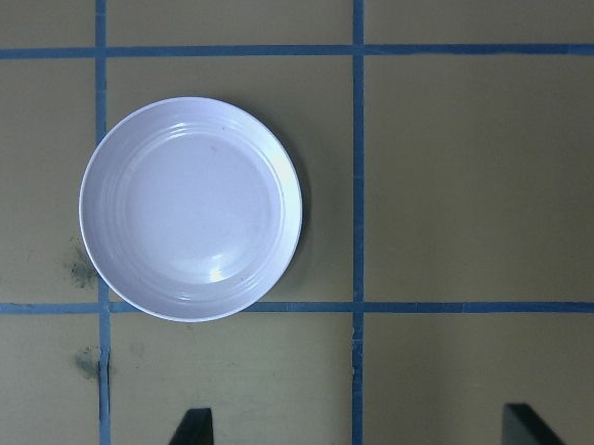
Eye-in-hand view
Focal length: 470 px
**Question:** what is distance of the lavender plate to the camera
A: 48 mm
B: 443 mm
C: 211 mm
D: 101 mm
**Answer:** B

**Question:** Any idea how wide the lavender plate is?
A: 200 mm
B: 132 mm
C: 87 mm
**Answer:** A

